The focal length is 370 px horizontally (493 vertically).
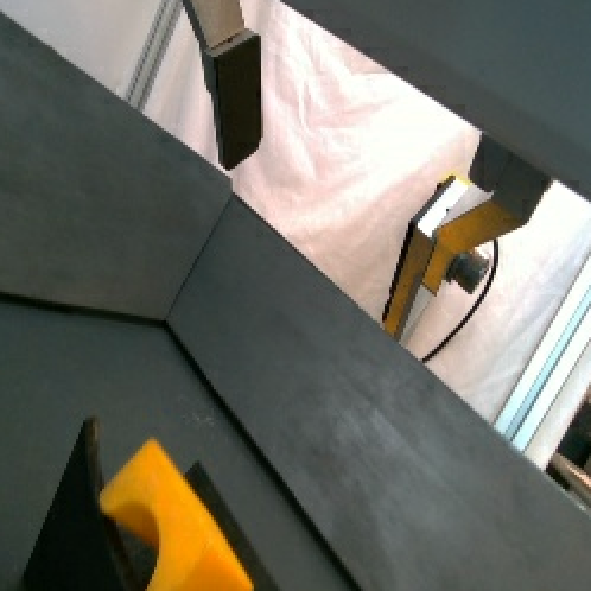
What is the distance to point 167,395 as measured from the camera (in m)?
0.375

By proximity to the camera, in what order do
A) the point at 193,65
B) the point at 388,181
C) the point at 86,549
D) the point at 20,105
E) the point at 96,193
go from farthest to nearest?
the point at 193,65 > the point at 388,181 > the point at 96,193 > the point at 20,105 > the point at 86,549

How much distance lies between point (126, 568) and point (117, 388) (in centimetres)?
20.6

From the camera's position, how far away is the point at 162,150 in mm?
502

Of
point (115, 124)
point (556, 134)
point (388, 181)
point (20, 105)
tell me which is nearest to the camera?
point (556, 134)

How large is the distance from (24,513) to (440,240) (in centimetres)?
24.2

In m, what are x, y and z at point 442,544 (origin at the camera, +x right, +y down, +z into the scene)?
(0.135, 0.172, 0.342)

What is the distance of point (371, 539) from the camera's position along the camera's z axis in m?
0.342

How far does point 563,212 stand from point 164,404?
20.40 inches

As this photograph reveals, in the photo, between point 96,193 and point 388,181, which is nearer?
point 96,193

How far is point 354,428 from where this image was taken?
1.315 ft

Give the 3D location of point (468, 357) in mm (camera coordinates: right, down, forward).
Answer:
(239, 64, 516)

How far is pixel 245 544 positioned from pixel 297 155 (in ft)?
1.727

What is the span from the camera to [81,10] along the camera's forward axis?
783mm

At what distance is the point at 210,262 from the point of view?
0.536 m

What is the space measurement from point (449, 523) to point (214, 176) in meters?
0.478

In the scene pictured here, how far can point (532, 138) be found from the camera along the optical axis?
2.60 inches

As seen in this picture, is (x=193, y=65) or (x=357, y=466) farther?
(x=193, y=65)

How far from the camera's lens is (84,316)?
1.262 ft

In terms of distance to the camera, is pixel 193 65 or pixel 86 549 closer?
pixel 86 549

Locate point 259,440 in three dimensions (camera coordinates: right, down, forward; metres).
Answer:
(-0.038, 0.114, 0.389)

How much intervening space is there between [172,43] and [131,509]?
3.005 ft

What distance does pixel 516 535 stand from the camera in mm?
349
